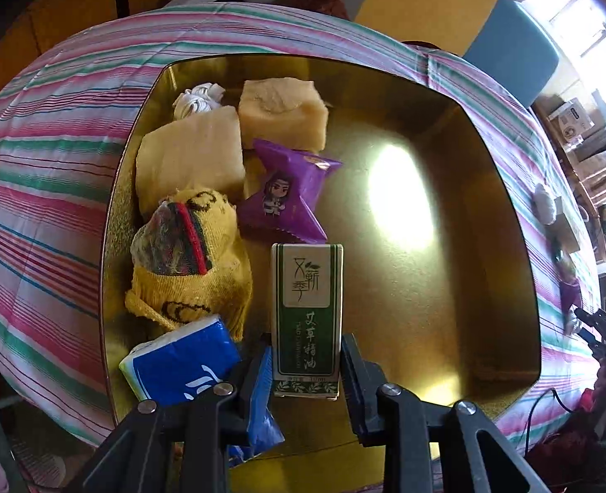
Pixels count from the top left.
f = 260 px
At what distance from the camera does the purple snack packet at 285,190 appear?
5.2 inches

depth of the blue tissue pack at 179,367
3.8 inches

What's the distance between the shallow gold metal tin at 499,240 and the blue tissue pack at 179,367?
9.8 inches

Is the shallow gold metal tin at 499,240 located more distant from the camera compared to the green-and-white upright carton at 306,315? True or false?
true

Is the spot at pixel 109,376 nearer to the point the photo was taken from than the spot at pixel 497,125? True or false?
true

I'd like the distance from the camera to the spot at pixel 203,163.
5.0 inches

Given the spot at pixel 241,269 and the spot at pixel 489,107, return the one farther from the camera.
the spot at pixel 489,107

